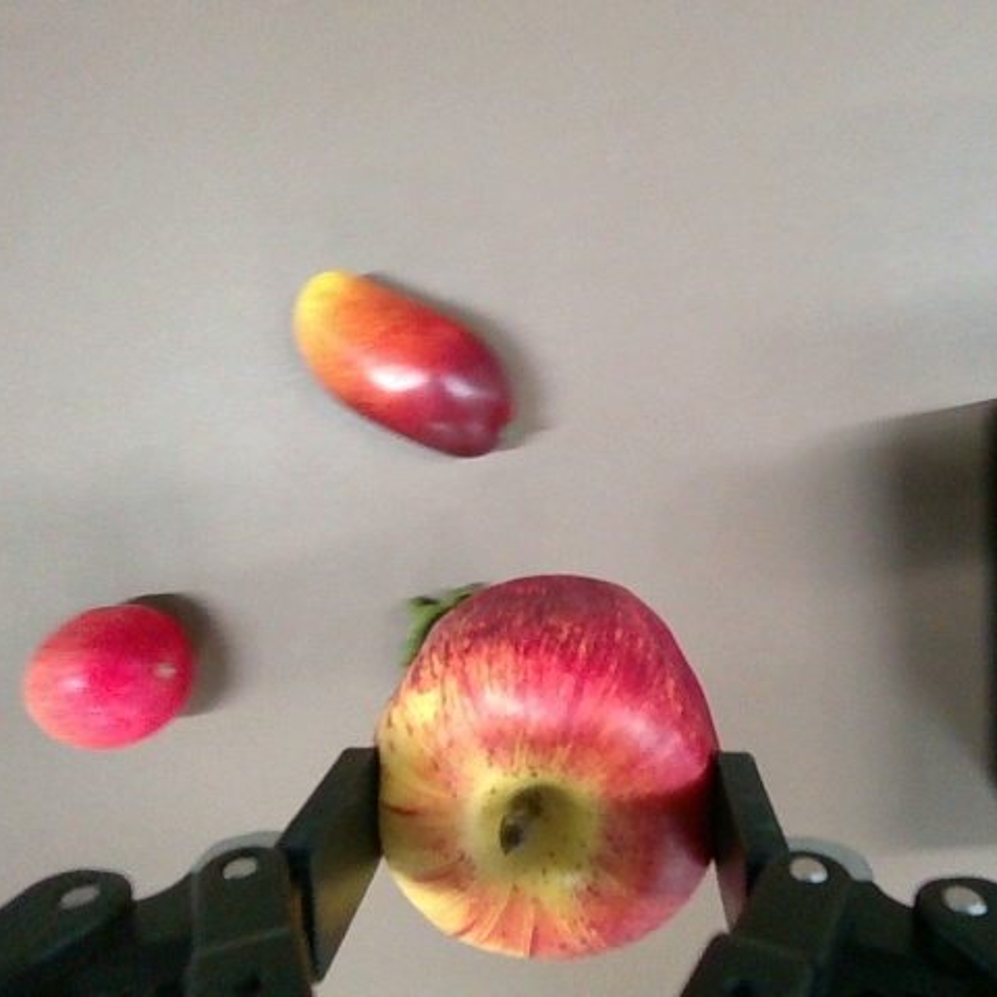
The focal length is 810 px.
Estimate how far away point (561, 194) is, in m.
0.412
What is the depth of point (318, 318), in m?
0.384
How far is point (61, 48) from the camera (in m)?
0.416
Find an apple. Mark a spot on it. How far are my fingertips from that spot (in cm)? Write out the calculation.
Where the fingertips would meet: at (546, 811), depth ≈ 16.4 cm
Apple: at (549, 705), depth ≈ 14.4 cm
Ahead = object depth - fingertip depth = 14.4 - 16.4 = -2.0 cm
Right of the fingertips ≈ 0.2 cm
Down from the fingertips ≈ -2.7 cm
Straight-line distance = √(ahead² + right² + down²) = √((-2.0)² + 0.2² + (-2.7)²) = 3.4 cm
